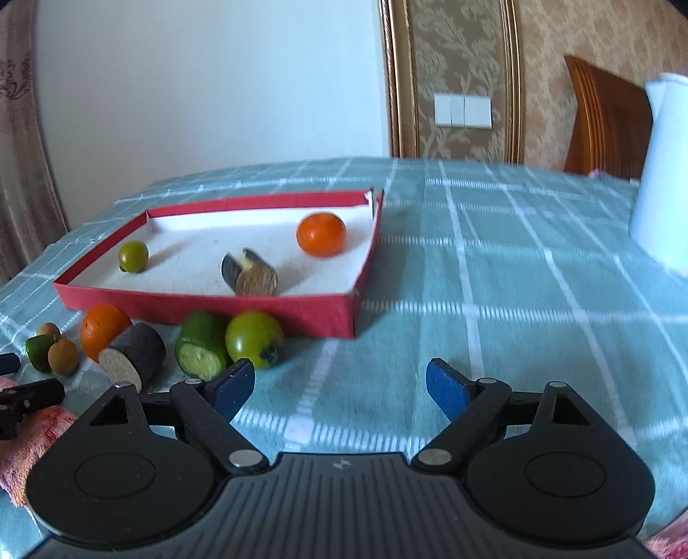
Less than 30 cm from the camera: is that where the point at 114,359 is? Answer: yes
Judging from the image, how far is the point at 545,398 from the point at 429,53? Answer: about 876 mm
